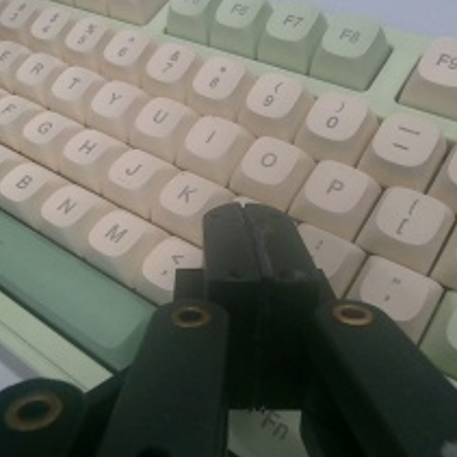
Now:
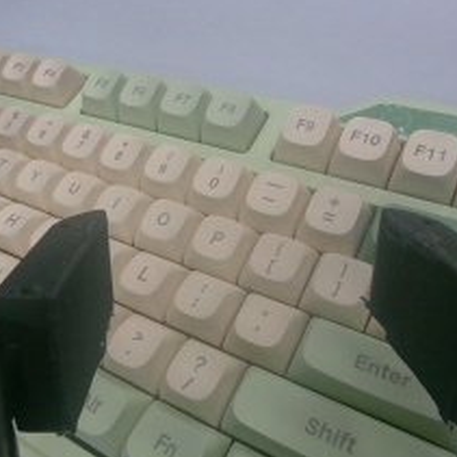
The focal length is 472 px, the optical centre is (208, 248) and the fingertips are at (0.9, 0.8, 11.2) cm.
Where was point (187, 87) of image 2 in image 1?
[296, 9]
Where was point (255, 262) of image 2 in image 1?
[382, 219]
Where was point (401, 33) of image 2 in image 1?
out of view
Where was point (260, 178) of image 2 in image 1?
[392, 122]
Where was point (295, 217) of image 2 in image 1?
[431, 171]
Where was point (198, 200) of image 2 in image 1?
[308, 140]
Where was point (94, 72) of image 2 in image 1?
out of view
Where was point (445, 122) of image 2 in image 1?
out of view
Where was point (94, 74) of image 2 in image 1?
out of view
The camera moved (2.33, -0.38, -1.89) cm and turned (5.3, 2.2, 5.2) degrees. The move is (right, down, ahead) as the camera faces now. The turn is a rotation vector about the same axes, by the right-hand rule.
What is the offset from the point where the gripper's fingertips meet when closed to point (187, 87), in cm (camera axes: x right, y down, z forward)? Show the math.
Match in image 1: (296, 9)
Lens distortion: small
Without the rotation = (296, 9) rotated by (-5.3, -2.2, -5.2) degrees = (255, 57)
Disparity in x = 255 - 187 = 68 px
Pixels from centre = 255 - 208 = 47 px
Depth = (focal length * move right - pixels from centre * move ahead) / disparity = (472 * 2.33 - 47 * (-1.89)) / 68 = (1099.76 - (-88.83)) / 68 = 1188.59 / 68 = 17.5 cm
Right of the camera = (x - centre x) * depth / focal length = (187 - 208) * 17.5 / 472 = -0.8 cm
Down from the camera = (y - centre y) * depth / focal length = (87 - 248) * 17.5 / 472 = -6.0 cm
From the fingertips = (right, down, depth) - fingertips = (-0.8, -6.0, 17.5) - (0.9, 0.8, 11.2) = (-1.7, -6.8, 6.3) cm
Would the fingertips close on that exact spot? no
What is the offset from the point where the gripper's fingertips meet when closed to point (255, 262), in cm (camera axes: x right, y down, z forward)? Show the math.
Match in image 1: (382, 219)
Lens distortion: small
Without the rotation = (382, 219) rotated by (-5.3, -2.2, -5.2) degrees = (360, 248)
Disparity in x = 360 - 255 = 105 px
Pixels from centre = 360 - 208 = 152 px
Depth = (focal length * move right - pixels from centre * move ahead) / disparity = (472 * 2.33 - 152 * (-1.89)) / 105 = (1099.76 - (-287.28)) / 105 = 1387.04 / 105 = 13.2 cm
Right of the camera = (x - centre x) * depth / focal length = (255 - 208) * 13.2 / 472 = 1.3 cm
Down from the camera = (y - centre y) * depth / focal length = (262 - 248) * 13.2 / 472 = 0.4 cm
From the fingertips = (right, down, depth) - fingertips = (1.3, 0.4, 13.2) - (0.9, 0.8, 11.2) = (0.4, -0.4, 2.0) cm
Would the fingertips close on that exact spot? no
